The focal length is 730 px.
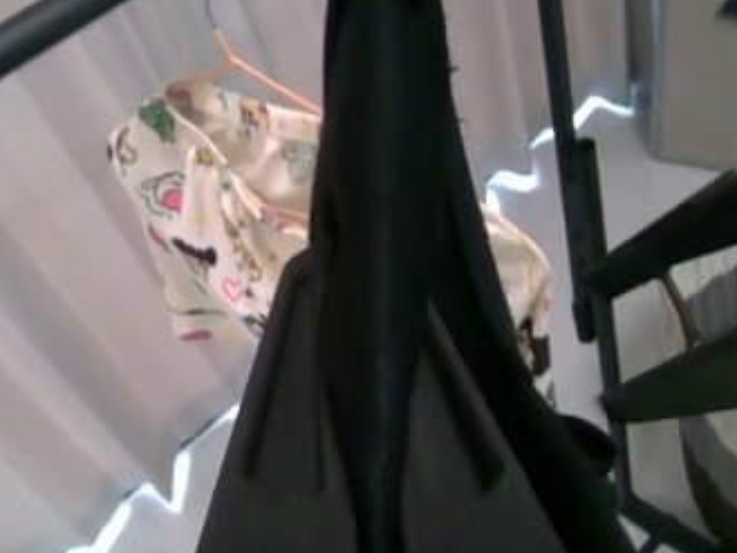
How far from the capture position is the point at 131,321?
1376 mm

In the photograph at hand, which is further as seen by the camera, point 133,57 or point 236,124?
point 133,57

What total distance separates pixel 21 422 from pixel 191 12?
797mm

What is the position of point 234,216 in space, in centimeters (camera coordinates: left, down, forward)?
(10.5, -4.7, 55.8)

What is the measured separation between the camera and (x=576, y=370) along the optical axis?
155.1cm

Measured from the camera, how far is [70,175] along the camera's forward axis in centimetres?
116.0

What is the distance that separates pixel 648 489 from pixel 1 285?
1.151m

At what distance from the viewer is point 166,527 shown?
149.0cm

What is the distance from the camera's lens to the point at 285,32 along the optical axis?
4.475ft

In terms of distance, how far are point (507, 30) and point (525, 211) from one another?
43.6cm

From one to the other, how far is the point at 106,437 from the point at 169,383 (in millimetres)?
169

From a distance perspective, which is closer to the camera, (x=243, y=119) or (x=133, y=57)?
(x=243, y=119)

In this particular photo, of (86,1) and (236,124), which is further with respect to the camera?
(236,124)

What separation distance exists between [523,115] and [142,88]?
108.6cm

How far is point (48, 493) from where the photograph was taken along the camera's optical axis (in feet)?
4.616

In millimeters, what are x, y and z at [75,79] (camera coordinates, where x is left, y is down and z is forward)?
(460, -309, 1101)

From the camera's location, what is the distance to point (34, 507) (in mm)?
1394

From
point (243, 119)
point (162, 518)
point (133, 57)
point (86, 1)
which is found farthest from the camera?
point (162, 518)

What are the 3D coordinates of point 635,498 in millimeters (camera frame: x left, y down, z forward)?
(-439, 371, 1271)

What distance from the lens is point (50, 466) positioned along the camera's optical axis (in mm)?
1383

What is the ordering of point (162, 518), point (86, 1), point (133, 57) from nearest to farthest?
point (86, 1), point (133, 57), point (162, 518)

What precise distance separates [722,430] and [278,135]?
73.2cm

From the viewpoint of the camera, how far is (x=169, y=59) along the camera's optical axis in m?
1.196
